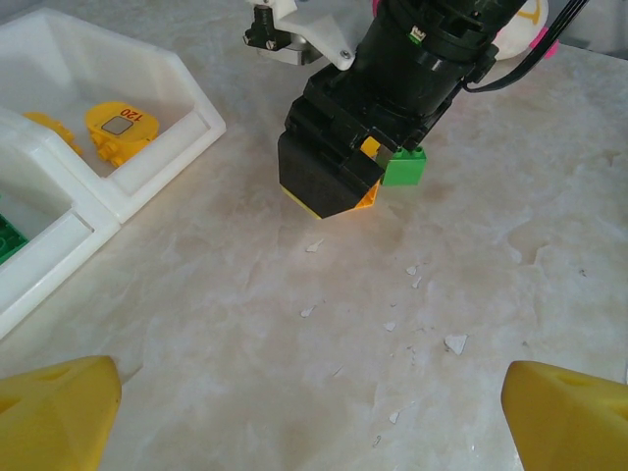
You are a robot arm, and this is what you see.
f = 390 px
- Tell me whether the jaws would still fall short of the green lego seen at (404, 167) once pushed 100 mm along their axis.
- yes
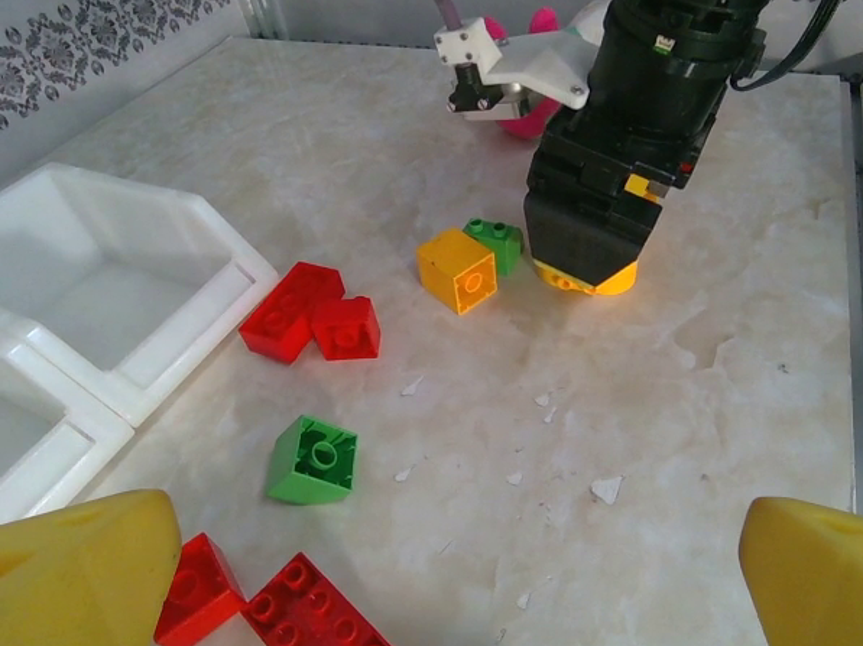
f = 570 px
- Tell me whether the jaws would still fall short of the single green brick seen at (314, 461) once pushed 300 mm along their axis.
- no
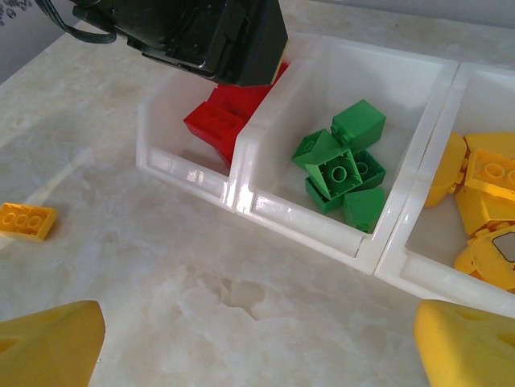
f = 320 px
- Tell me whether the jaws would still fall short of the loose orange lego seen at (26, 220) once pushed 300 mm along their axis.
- no
